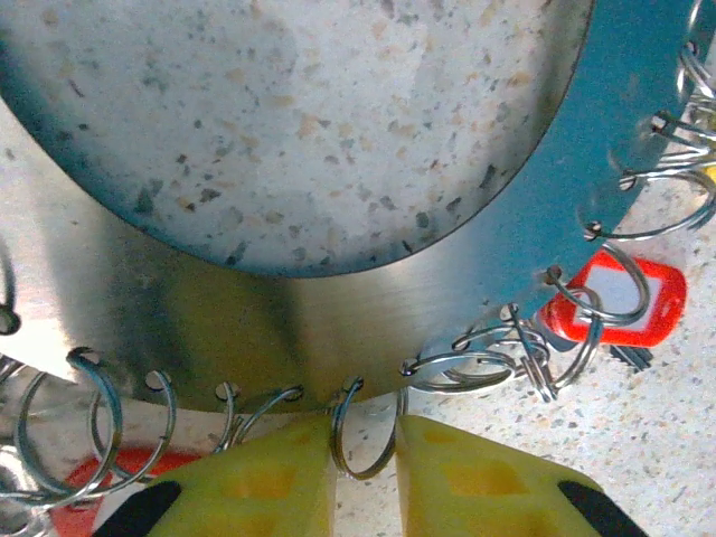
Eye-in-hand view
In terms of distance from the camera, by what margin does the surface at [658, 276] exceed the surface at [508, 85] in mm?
27 mm
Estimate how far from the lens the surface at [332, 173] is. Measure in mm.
75 mm
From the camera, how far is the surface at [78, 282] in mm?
65 mm
